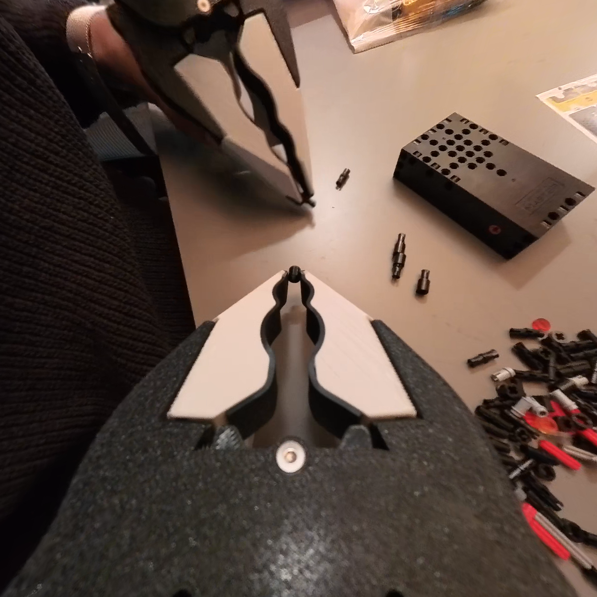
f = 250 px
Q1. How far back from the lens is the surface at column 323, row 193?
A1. The surface at column 323, row 193 lies at roughly 20.3 centimetres from the camera.

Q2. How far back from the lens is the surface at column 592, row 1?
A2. The surface at column 592, row 1 lies at roughly 26.9 centimetres from the camera.

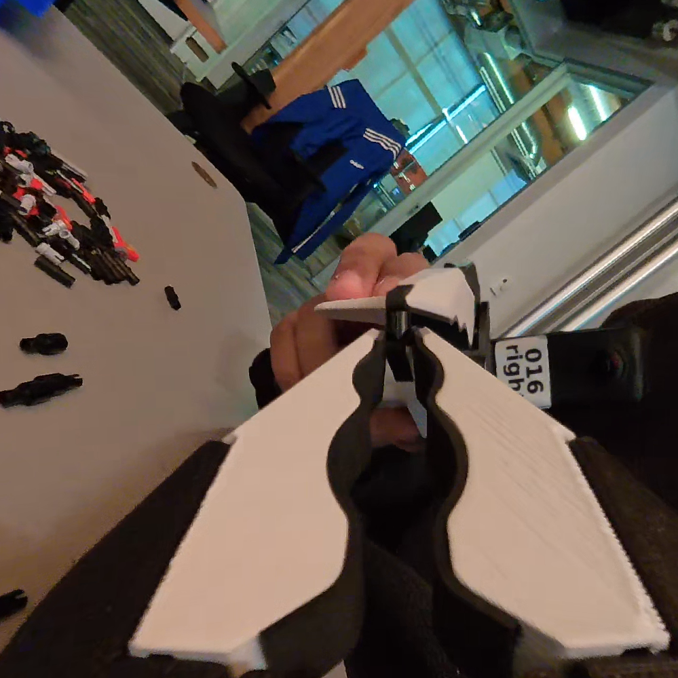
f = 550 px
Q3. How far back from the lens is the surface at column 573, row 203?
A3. The surface at column 573, row 203 lies at roughly 313.5 centimetres from the camera.

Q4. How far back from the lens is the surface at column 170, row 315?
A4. The surface at column 170, row 315 lies at roughly 32.6 centimetres from the camera.

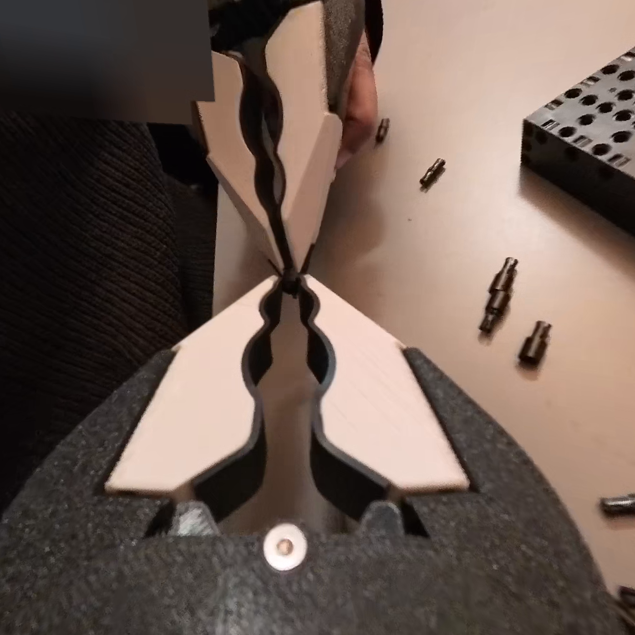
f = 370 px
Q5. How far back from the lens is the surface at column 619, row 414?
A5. The surface at column 619, row 414 lies at roughly 12.6 centimetres from the camera.

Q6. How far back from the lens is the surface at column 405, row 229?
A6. The surface at column 405, row 229 lies at roughly 19.4 centimetres from the camera.

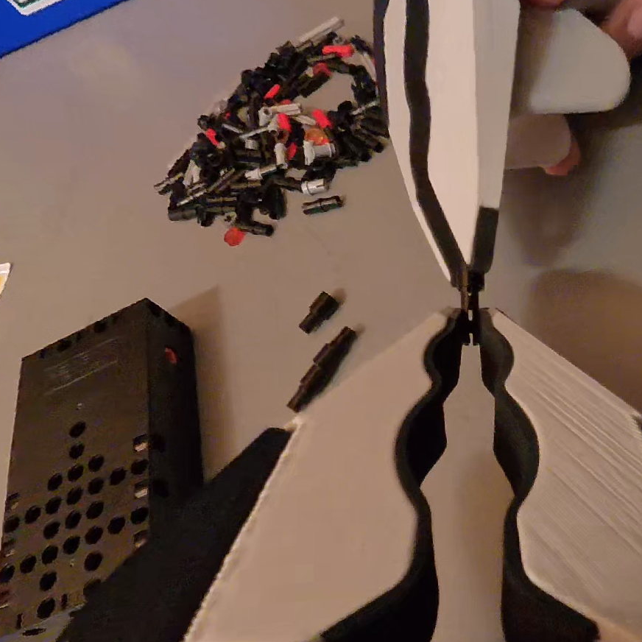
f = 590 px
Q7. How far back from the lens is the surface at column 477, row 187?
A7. The surface at column 477, row 187 lies at roughly 14.1 centimetres from the camera.

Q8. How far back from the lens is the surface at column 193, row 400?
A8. The surface at column 193, row 400 lies at roughly 23.7 centimetres from the camera.

